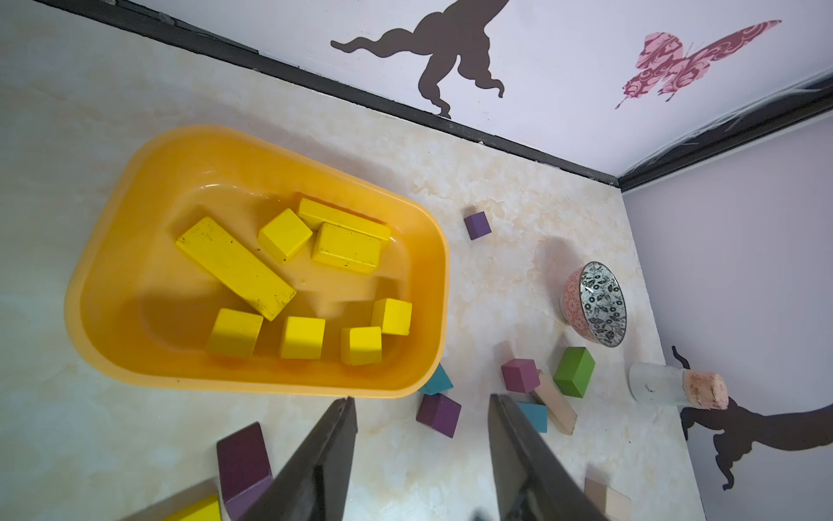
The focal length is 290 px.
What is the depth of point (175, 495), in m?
0.20
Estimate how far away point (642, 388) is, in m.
0.51
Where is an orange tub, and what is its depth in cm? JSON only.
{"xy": [107, 216], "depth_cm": 16.8}
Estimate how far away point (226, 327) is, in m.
0.21
